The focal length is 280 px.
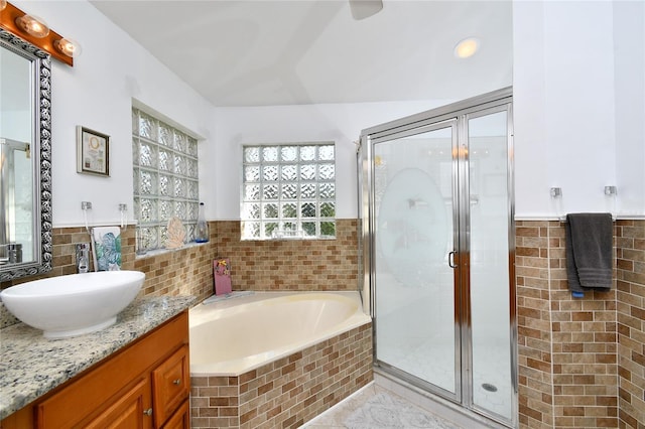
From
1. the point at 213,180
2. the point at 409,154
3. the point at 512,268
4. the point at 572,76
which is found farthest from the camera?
the point at 213,180

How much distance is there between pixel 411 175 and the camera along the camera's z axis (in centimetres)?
209

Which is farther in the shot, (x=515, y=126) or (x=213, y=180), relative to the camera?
(x=213, y=180)

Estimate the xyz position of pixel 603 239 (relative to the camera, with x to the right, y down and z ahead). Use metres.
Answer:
(1.27, 0.11, 1.25)

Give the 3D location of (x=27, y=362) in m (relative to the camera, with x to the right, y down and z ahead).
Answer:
(-0.79, 0.40, 0.74)

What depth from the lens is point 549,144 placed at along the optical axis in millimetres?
1317

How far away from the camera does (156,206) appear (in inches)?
86.2

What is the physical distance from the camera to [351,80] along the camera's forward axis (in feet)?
7.91

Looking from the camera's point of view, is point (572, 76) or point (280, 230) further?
point (280, 230)

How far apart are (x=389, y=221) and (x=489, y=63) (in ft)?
5.03

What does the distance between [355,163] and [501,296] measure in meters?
1.70

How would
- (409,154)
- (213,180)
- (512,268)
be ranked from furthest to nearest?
(213,180) → (409,154) → (512,268)

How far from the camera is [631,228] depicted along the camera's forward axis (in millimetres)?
1213

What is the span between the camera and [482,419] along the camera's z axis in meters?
1.62

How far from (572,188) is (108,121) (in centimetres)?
246

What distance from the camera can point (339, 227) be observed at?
2.81 metres

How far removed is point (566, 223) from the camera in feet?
4.27

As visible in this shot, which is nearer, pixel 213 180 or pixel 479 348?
pixel 479 348

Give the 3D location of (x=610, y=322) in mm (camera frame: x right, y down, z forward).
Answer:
(1354, 510, 1303)

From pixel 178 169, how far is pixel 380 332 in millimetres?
2221

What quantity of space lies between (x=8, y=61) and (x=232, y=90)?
160cm

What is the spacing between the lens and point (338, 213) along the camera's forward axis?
2.82 m

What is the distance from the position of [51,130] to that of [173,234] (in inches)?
43.7
